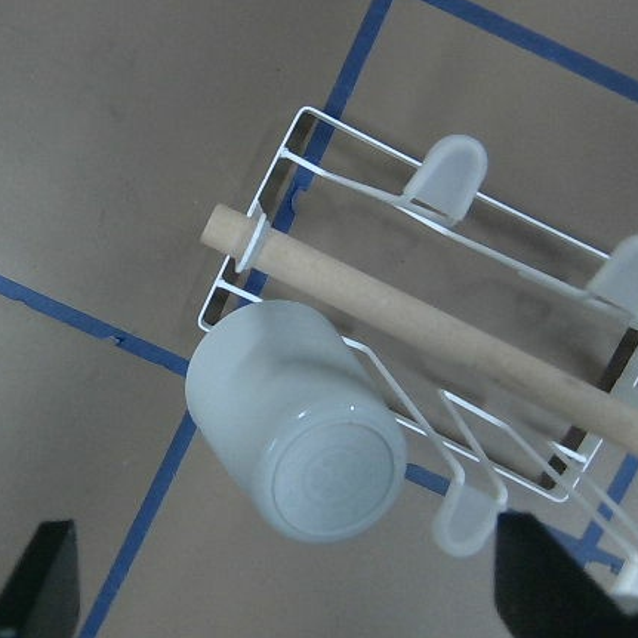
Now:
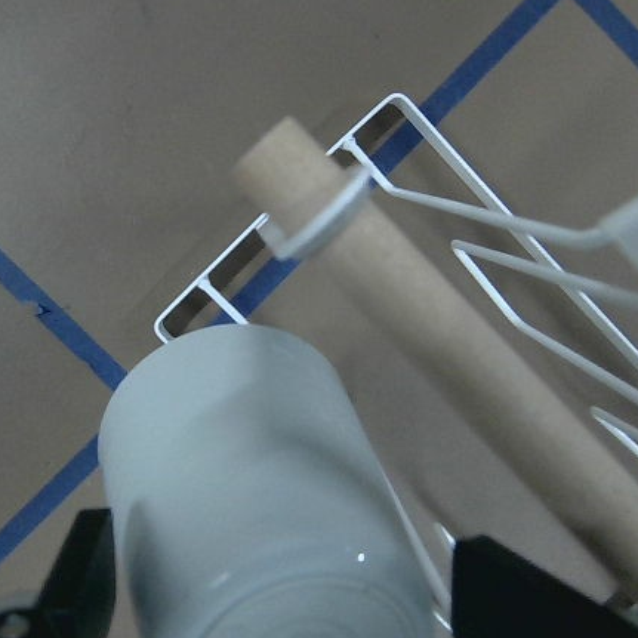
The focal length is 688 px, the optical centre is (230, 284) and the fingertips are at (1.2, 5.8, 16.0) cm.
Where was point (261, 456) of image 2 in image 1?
[277, 374]
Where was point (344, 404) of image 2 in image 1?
[326, 334]
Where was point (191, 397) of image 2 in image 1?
[232, 360]
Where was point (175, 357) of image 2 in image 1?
[215, 338]
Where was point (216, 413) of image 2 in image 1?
[248, 360]
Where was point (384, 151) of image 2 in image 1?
[311, 147]
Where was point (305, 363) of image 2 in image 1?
[293, 314]
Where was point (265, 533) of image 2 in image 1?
[291, 416]
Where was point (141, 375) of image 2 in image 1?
[198, 357]
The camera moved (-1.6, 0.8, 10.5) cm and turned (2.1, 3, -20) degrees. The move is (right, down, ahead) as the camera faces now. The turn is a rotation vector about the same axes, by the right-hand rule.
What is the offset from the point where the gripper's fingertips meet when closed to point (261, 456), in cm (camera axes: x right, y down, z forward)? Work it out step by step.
Match in image 1: (277, 374)
Lens distortion: small
Without the rotation = (277, 374) rotated by (-2.1, -3, 20) degrees = (204, 404)
Shift in x = 204 - 261 = -57 px
Pixels from centre = 204 - 230 = -26 px
Depth = (focal length × move right - pixels from centre × move ahead) / shift = (688 × (-1.6) - (-26) × 10.5) / (-57) = (-1100.8 - (-273)) / (-57) = -827.8 / (-57) = 14.5 cm
Right of the camera = (x - centre x) × depth / focal length = (261 - 230) × 14.5 / 688 = 0.7 cm
Down from the camera = (y - centre y) × depth / focal length = (456 - 284) × 14.5 / 688 = 3.6 cm
Offset = (right, down, depth) - fingertips = (0.7, 3.6, 14.5) - (1.2, 5.8, 16.0) = (-0.5, -2.2, -1.5) cm
Would the fingertips close on that exact spot? no
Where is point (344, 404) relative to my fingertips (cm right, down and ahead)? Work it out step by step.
Match in image 1: (326, 334)
Lens distortion: small
Without the rotation = (326, 334) rotated by (-2.1, -3, 20) degrees = (263, 382)
Shift in x = 263 - 344 = -81 px
Pixels from centre = 263 - 230 = 33 px
Depth = (focal length × move right - pixels from centre × move ahead) / shift = (688 × (-1.6) - 33 × 10.5) / (-81) = (-1100.8 - 346.5) / (-81) = -1447.3 / (-81) = 17.9 cm
Right of the camera = (x - centre x) × depth / focal length = (344 - 230) × 17.9 / 688 = 3.0 cm
Down from the camera = (y - centre y) × depth / focal length = (404 - 284) × 17.9 / 688 = 3.1 cm
Offset = (right, down, depth) - fingertips = (3.0, 3.1, 17.9) - (1.2, 5.8, 16.0) = (1.8, -2.7, 1.9) cm
Would the fingertips close on that exact spot? no
